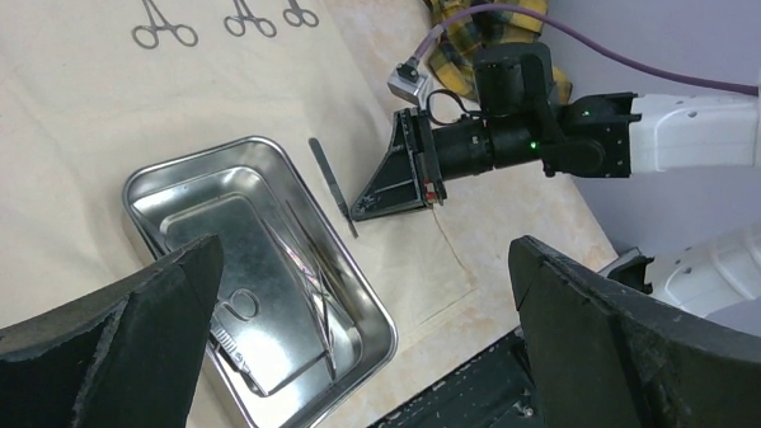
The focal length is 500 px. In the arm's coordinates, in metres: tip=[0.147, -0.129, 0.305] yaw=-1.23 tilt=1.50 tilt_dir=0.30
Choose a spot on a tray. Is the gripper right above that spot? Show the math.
Tray: at (301, 329)
Where the gripper would land: (161, 413)
Error right in the picture ≈ 0.103 m
Error up in the picture ≈ 0.081 m
Picture right, in the arm's axes = (cos(yaw), sin(yaw)) = (cos(-1.23), sin(-1.23)) = (0.334, -0.942)
Picture up, in the arm's axes = (-sin(yaw), cos(yaw)) = (0.942, 0.334)
Move = error right × picture right + error up × picture up = 0.103 × (0.334, -0.942) + 0.081 × (0.942, 0.334) = (0.111, -0.070) m
New position = tip + move = (0.147, -0.129) + (0.111, -0.070) = (0.258, -0.199) m
Distance to move = √(0.111² + (-0.070)²) = 0.131 m
Lined up (within 0.02 m)? 0.131 ≥ 0.02, so no
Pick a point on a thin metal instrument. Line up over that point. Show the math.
Thin metal instrument: at (315, 146)
Where the gripper would land: (161, 413)
Error right in the picture ≈ 0.100 m
Error up in the picture ≈ 0.289 m
Picture right, in the arm's axes = (cos(yaw), sin(yaw)) = (cos(-1.23), sin(-1.23)) = (0.334, -0.942)
Picture up, in the arm's axes = (-sin(yaw), cos(yaw)) = (0.942, 0.334)
Move = error right × picture right + error up × picture up = 0.100 × (0.334, -0.942) + 0.289 × (0.942, 0.334) = (0.306, 0.002) m
New position = tip + move = (0.147, -0.129) + (0.306, 0.002) = (0.453, -0.127) m
Distance to move = √(0.306² + 0.002²) = 0.306 m
Lined up already (within 0.02 m)? 0.306 ≥ 0.02, so no
